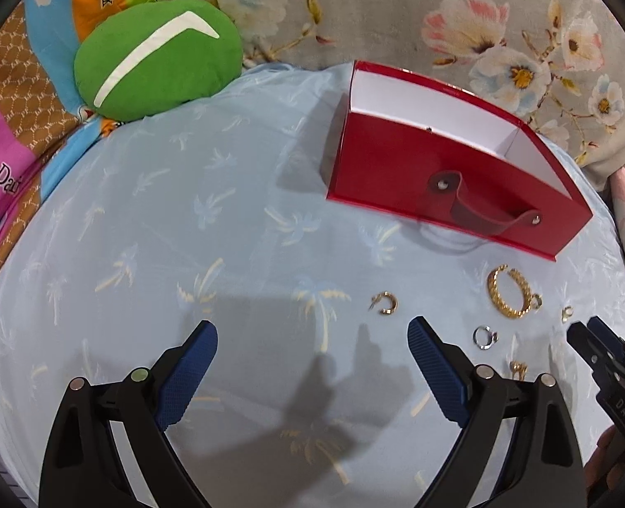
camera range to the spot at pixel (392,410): 13.8 cm
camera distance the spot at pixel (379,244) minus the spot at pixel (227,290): 3.7 cm
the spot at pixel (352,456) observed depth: 12.0 cm
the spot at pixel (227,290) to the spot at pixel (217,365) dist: 5.6 cm
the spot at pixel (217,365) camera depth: 14.7 cm
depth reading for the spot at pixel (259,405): 13.5 cm
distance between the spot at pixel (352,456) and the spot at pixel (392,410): 4.0 cm
